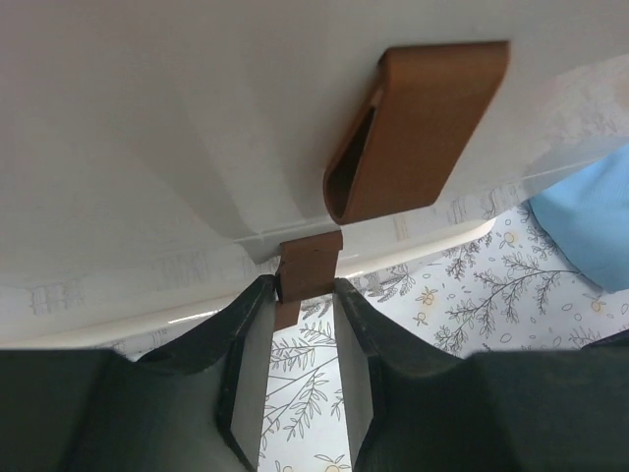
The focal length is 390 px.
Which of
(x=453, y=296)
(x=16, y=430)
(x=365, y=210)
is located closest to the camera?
(x=16, y=430)

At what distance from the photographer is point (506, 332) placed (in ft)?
0.928

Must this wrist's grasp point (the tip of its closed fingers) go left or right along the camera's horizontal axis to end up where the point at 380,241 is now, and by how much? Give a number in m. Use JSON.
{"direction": "right", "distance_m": 0.032}

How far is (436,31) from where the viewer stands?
5.2 cm

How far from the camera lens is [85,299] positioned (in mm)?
112

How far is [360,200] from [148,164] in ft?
0.121

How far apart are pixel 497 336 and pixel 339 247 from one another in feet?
0.696

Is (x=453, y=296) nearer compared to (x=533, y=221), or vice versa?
(x=453, y=296)

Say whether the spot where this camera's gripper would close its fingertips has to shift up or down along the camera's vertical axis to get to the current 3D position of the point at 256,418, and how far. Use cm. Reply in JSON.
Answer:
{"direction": "down", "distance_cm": 2.7}

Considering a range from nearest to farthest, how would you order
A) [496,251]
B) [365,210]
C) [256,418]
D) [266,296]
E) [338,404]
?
[365,210] → [256,418] → [266,296] → [338,404] → [496,251]

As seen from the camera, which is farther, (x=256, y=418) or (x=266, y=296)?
(x=266, y=296)

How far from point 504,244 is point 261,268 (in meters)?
0.244

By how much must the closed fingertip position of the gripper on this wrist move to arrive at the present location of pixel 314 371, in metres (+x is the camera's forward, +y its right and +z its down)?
(0.093, 0.006, 0.065)

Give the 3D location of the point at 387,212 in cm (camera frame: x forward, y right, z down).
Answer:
(7.9, 1.7, -0.5)

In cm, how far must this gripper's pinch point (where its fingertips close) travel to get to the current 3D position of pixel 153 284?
5.5

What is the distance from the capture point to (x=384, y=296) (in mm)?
270

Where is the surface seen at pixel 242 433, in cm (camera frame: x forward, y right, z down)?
(7.6, -1.3, 3.9)

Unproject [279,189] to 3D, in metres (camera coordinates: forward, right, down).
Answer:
(0.082, -0.006, -0.011)

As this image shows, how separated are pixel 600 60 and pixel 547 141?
1.37 inches

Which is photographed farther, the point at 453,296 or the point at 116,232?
the point at 453,296

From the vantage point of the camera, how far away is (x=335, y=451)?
23.0 centimetres

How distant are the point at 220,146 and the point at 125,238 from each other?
1.42 inches

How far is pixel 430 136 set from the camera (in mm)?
63

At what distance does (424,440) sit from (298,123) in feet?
0.158

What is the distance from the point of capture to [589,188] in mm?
294

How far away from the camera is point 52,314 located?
116 millimetres

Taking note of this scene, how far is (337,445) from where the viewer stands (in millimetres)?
232
